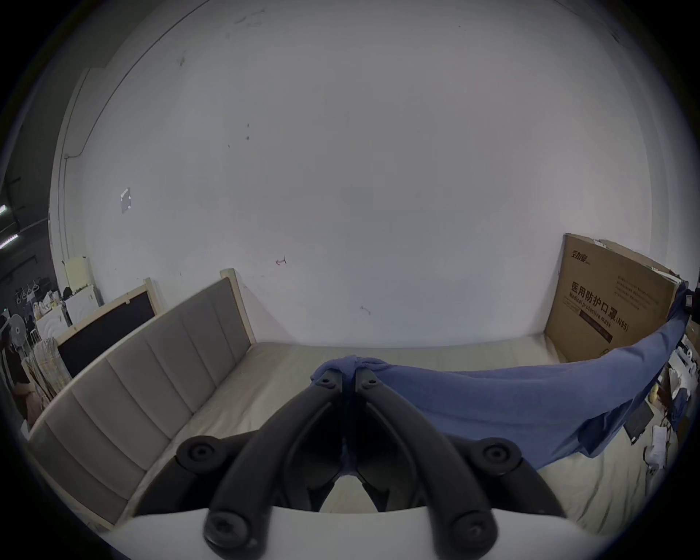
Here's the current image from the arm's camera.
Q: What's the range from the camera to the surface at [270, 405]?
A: Depth: 22.8 in.
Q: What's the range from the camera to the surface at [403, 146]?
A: Depth: 23.5 in.
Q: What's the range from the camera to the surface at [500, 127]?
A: Depth: 19.2 in.
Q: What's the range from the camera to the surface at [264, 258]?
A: Depth: 32.3 in.
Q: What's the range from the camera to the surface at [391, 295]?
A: Depth: 31.2 in.
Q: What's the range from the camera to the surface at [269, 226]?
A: Depth: 30.3 in.
